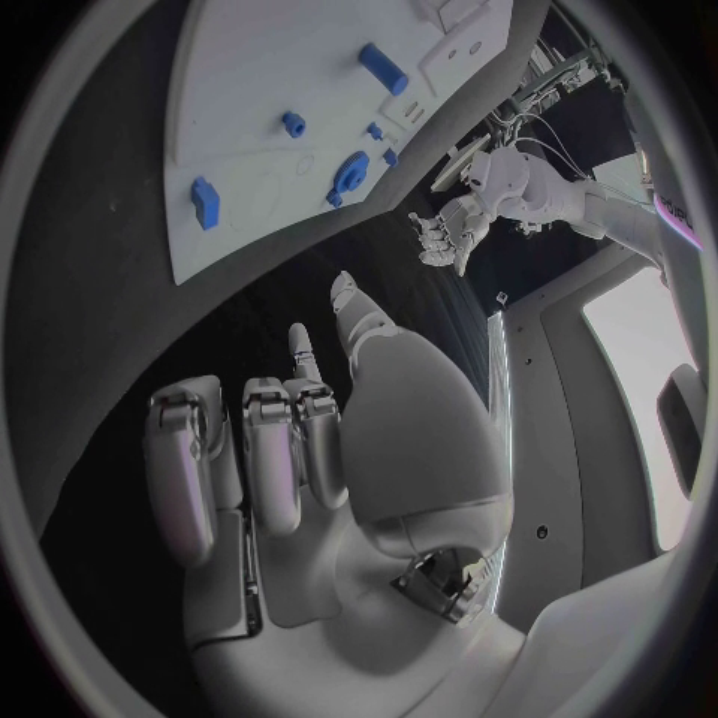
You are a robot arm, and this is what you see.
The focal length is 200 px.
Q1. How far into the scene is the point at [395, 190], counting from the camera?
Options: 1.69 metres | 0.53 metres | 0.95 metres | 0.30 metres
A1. 0.53 metres

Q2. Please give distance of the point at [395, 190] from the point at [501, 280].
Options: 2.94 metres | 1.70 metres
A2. 2.94 metres

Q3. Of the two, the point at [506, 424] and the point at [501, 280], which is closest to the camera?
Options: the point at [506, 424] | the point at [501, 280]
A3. the point at [506, 424]

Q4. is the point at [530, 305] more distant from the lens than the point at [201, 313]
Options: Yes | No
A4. Yes

